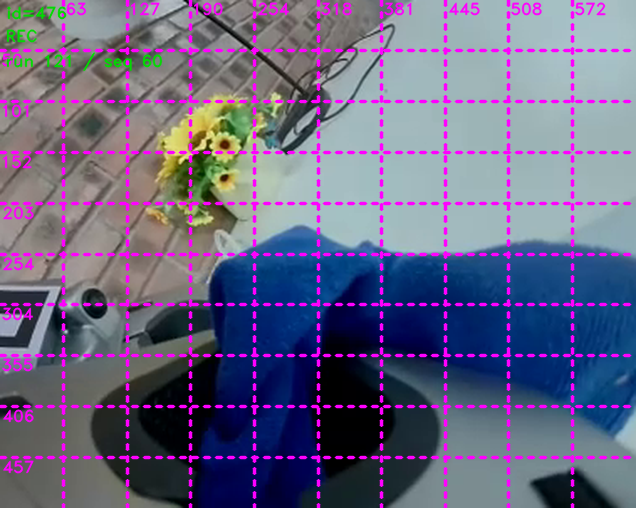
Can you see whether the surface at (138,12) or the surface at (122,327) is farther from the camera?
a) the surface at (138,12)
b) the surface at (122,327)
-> a
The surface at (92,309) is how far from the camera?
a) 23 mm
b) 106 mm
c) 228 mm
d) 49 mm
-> b
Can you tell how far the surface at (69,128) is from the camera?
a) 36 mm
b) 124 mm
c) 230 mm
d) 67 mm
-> c
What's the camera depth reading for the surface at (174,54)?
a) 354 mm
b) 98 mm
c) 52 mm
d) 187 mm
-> a
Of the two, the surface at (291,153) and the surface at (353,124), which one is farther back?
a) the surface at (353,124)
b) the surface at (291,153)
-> b
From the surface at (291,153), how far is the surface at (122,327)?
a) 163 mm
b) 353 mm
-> b
